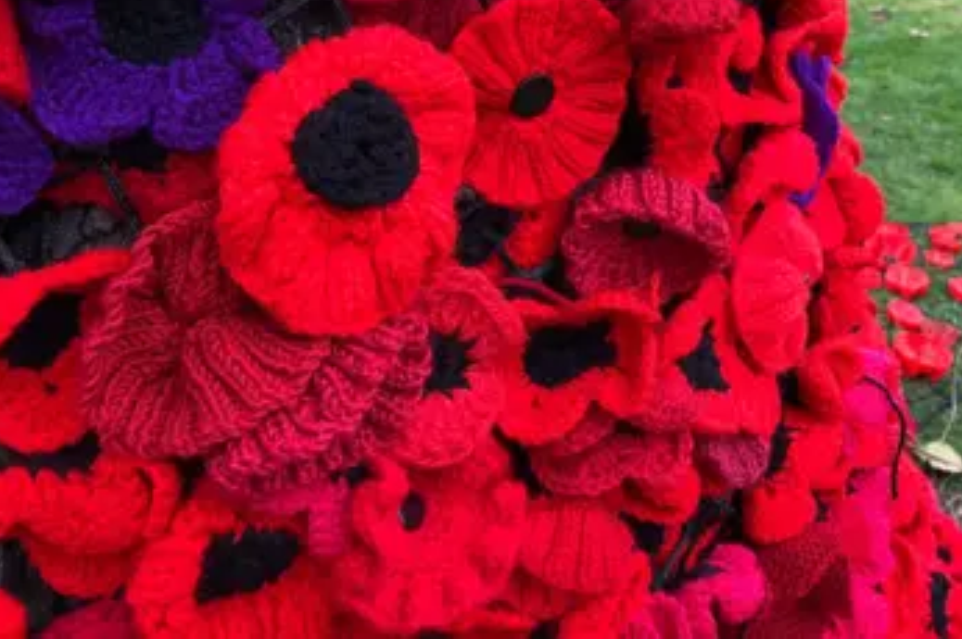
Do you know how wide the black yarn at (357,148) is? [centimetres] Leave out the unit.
3.6

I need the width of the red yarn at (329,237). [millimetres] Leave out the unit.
74

